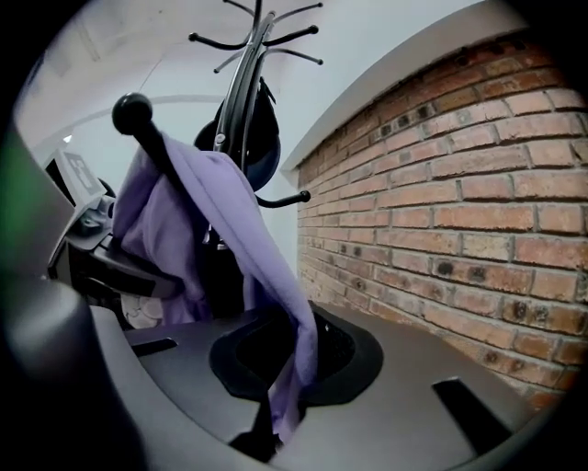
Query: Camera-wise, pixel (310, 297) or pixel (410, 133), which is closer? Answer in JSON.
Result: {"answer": "pixel (410, 133)"}
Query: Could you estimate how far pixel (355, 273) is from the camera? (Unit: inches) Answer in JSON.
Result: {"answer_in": 19.2}
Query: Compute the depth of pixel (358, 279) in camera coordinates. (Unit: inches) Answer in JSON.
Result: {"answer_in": 18.4}
